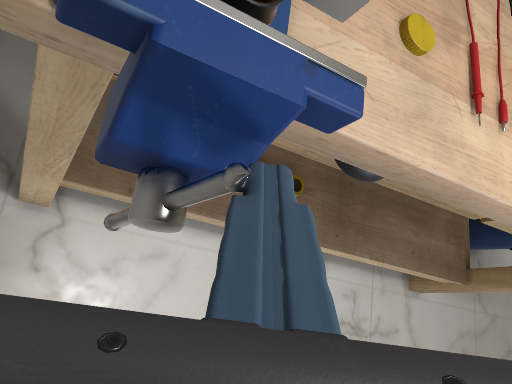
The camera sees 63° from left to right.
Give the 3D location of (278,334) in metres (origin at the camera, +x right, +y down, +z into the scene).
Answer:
(0.004, 0.026, 0.077)

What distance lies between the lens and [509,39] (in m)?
0.575

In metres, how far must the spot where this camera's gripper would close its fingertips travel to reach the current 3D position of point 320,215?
0.971

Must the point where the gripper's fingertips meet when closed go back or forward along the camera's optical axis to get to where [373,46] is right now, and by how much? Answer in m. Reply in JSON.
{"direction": "forward", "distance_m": 0.215}

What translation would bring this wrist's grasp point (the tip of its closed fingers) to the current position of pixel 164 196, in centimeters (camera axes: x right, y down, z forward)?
(-5.2, 0.5, 0.5)

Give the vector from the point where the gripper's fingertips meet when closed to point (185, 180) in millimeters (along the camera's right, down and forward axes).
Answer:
(-43, -3, 17)

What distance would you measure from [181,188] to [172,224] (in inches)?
1.01

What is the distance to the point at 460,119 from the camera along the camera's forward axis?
47.4 centimetres

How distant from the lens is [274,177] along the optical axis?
0.186 meters

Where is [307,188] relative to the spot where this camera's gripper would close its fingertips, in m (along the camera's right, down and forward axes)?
(0.137, -0.007, 0.950)

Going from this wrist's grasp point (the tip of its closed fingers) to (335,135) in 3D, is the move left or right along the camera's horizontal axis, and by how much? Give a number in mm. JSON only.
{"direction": "right", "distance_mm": 67}

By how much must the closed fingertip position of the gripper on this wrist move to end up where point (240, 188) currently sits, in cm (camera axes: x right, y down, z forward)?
(-1.1, 0.2, -4.3)

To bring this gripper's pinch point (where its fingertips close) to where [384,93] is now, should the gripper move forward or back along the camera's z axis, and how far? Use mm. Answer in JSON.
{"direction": "forward", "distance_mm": 208}

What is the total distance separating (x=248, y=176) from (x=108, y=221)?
15.3cm

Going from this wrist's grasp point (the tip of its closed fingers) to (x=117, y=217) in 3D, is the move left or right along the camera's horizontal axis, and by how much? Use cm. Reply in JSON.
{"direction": "left", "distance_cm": 9.3}

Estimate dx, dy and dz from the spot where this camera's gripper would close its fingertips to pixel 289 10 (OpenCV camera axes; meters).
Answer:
(0.023, -0.151, 0.146)

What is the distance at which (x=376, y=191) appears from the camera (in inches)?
50.88

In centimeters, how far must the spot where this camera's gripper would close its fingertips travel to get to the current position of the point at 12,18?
21.5

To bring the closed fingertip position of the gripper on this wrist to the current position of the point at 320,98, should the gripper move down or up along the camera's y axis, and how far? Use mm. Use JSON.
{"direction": "up", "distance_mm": 41}
